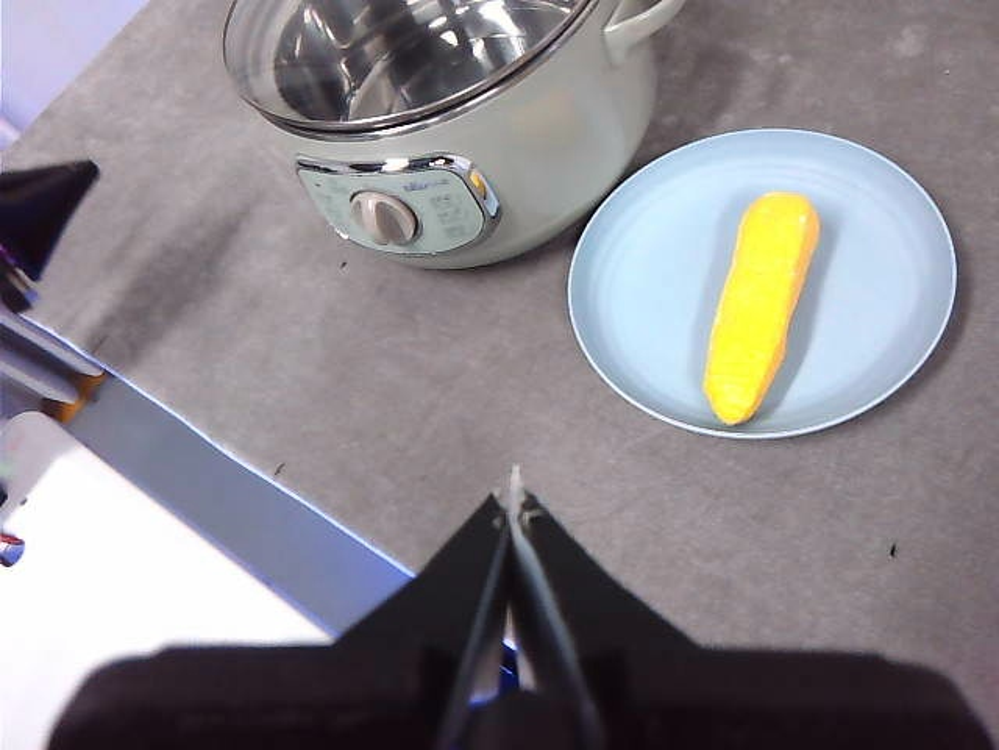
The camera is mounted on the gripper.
| pixel of the corn | x=760, y=305 |
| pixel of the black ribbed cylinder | no black ribbed cylinder in view |
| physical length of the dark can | not in this picture |
| plate position in the image | x=625, y=297 |
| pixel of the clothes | no clothes visible |
